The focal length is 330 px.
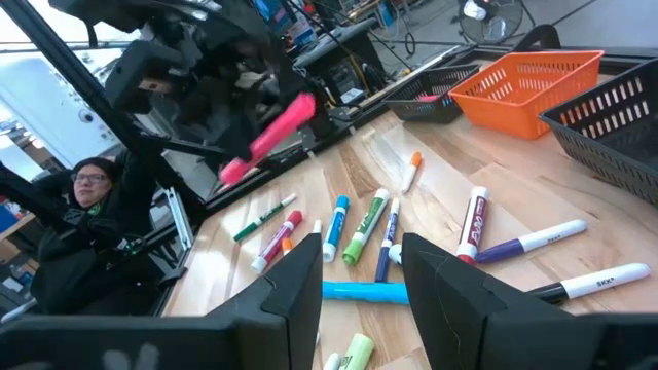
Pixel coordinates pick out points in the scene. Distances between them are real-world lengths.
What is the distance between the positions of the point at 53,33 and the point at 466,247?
0.778 metres

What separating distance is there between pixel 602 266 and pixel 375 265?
192 millimetres

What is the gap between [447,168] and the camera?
1.429ft

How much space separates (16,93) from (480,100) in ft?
14.082

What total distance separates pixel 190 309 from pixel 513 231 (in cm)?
43.5

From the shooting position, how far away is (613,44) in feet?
7.038

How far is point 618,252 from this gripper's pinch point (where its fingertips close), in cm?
23.5

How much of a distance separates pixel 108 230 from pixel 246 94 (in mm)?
683

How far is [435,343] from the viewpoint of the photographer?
80 mm

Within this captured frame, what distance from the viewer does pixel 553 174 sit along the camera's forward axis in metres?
0.330

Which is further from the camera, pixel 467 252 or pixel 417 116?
pixel 417 116

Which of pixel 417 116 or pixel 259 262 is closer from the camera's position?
pixel 259 262

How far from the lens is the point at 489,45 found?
0.698 metres

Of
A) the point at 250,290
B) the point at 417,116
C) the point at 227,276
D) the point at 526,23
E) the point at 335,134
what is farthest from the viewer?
the point at 526,23

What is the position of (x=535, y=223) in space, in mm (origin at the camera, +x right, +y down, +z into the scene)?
(182, 33, 294)

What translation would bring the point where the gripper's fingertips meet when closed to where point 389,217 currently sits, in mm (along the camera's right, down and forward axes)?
(60, 19, 292)

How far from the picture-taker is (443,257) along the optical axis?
0.277ft

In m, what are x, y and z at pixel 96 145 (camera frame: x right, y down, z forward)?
(-2.569, -0.446, 3.617)

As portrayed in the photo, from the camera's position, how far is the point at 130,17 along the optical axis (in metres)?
0.308

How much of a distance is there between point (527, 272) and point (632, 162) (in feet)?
0.351

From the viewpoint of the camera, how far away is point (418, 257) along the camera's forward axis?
0.088m

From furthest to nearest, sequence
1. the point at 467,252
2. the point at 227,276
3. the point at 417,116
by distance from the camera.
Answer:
the point at 417,116 → the point at 227,276 → the point at 467,252

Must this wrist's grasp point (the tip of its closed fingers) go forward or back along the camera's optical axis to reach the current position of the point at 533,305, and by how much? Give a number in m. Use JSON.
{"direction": "back", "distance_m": 0.048}

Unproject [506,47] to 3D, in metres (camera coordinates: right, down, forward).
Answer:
(0.335, -0.264, 0.629)

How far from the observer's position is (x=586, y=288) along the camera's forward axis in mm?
221

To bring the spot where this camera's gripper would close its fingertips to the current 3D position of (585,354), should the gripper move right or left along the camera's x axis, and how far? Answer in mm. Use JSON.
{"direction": "right", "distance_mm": 19}

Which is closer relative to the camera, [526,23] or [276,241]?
[276,241]
